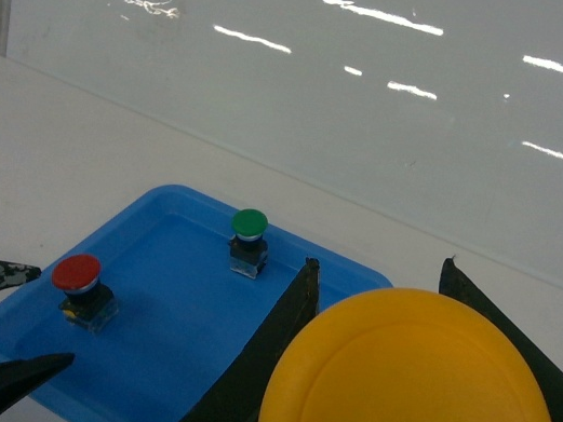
Find the true width of the red button at (77, 272). In meters, please. Just the number.
0.036
Which lies at the greater depth: the yellow cap at (393, 358) or the red button at (77, 272)?
red button
Depth reading at the shallow blue tray at (190, 313)? In meters, please. Just the number.
0.438
How far apart, point to point, are the shallow blue tray at (190, 313) and the red button at (77, 272)? In meters, please. Just the number.
0.115
